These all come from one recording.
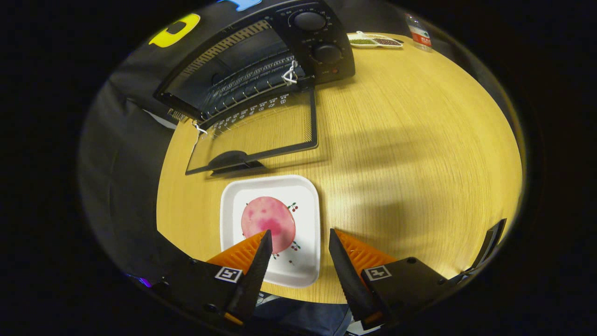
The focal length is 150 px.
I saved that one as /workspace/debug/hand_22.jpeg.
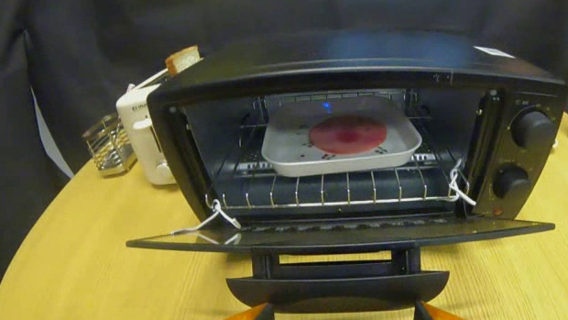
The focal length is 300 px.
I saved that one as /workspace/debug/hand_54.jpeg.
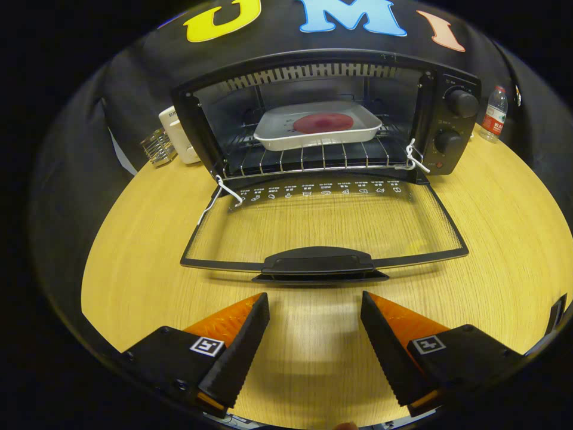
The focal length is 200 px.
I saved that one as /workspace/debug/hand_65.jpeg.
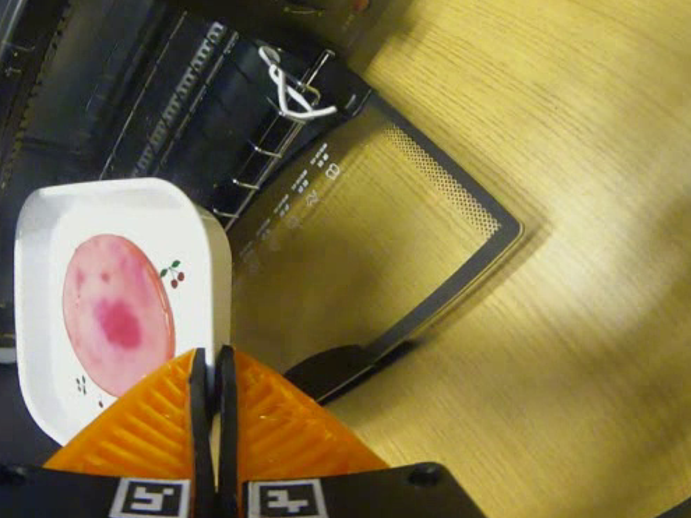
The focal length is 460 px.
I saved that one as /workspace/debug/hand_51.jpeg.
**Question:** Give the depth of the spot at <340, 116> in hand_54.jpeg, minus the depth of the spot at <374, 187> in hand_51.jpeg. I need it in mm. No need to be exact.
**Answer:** 68 mm

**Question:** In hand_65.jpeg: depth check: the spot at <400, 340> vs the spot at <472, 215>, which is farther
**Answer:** the spot at <472, 215>

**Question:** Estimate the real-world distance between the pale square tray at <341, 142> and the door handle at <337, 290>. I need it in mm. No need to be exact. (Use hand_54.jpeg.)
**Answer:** 174 mm

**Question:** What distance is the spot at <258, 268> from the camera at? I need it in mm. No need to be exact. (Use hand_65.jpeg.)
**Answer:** 144 mm

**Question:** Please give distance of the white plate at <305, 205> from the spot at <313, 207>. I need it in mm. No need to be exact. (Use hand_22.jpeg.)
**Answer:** 10 mm

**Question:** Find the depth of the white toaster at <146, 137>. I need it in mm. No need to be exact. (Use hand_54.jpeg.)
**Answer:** 390 mm

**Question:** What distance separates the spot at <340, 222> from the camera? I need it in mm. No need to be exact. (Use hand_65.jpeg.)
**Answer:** 207 mm

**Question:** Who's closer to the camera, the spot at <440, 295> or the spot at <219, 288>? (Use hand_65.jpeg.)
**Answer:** the spot at <440, 295>

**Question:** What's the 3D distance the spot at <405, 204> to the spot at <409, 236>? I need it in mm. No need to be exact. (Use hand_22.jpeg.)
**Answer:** 43 mm

